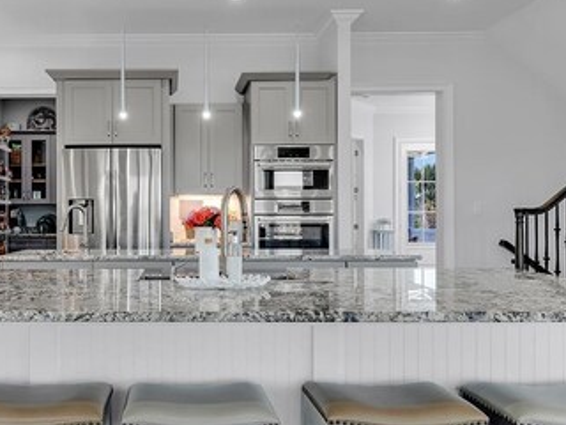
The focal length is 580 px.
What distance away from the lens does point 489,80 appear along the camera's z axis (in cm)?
610

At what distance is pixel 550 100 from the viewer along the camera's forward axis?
617 centimetres

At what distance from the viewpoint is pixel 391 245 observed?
866cm

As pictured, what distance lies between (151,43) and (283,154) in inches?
71.3

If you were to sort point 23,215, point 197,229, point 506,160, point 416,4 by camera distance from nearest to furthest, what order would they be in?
point 197,229, point 416,4, point 506,160, point 23,215

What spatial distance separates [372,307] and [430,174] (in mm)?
7432

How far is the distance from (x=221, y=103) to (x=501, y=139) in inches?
111

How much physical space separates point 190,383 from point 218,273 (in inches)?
14.8

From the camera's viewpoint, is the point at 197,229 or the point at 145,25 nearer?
the point at 197,229

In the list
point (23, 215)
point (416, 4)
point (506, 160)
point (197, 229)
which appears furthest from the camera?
point (23, 215)

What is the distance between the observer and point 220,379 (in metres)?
1.99

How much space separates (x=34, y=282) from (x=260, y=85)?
12.2ft

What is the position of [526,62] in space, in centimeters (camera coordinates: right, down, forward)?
(234, -147, 603)

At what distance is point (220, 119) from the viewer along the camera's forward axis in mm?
5934

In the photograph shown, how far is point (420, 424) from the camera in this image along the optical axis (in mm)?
1638

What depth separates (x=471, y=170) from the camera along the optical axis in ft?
20.0

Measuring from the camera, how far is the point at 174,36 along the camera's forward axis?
5731 millimetres

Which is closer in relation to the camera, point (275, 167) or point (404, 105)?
point (275, 167)

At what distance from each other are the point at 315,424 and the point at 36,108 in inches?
275

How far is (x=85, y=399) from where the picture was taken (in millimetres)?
1646

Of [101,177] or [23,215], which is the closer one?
[101,177]

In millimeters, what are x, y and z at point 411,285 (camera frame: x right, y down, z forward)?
(427, 247, 2090)

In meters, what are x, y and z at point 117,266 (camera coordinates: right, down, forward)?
(-1.19, 0.39, 4.10)
